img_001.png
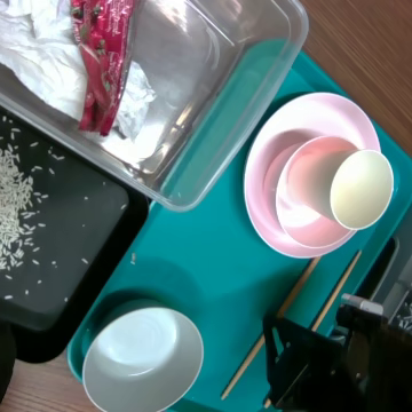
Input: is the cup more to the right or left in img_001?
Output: right
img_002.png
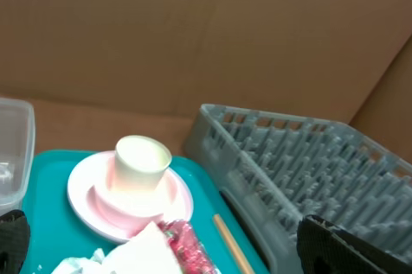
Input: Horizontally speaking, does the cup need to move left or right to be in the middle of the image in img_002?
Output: right
